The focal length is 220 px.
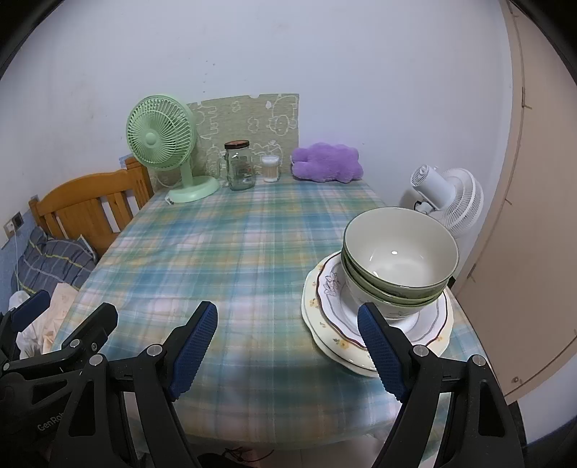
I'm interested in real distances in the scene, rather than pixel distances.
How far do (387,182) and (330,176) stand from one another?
28.2cm

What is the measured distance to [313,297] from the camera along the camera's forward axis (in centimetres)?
26.2

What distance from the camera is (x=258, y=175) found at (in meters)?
0.719

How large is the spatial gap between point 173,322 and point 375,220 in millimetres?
301

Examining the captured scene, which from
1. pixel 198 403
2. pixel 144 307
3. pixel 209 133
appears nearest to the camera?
pixel 198 403

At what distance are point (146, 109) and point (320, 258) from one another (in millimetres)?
531

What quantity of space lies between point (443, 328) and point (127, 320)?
43.6 cm

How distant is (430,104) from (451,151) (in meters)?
0.227

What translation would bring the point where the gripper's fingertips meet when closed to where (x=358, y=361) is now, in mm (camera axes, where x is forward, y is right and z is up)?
(61, 69, -77)

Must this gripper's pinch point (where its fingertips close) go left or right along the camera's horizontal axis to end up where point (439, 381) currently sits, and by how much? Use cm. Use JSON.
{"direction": "right", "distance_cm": 5.1}

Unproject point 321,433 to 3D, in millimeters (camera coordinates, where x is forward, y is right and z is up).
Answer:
(163, 35, -189)

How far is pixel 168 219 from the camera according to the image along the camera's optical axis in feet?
1.665

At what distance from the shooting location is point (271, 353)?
244 mm

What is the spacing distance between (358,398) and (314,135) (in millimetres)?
706

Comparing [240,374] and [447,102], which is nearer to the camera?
[240,374]

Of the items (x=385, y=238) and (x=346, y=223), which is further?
(x=346, y=223)

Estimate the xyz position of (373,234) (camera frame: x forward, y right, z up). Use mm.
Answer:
(245, 101, 13)

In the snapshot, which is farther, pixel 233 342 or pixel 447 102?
pixel 447 102

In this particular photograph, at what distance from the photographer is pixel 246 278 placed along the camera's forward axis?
1.135 feet

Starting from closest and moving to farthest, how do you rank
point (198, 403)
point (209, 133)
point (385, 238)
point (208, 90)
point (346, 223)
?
point (198, 403), point (385, 238), point (346, 223), point (208, 90), point (209, 133)

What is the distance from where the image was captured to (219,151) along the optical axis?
0.671 metres

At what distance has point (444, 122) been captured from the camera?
0.605m

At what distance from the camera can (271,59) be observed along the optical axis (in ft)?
1.624

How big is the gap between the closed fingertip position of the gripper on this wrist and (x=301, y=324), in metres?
0.163

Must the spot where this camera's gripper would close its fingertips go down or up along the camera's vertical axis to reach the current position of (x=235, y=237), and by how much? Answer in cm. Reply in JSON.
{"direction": "up", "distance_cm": 5.3}

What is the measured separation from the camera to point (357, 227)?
0.772 feet

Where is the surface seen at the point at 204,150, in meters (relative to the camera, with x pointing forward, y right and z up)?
(0.661, -0.278, 0.323)
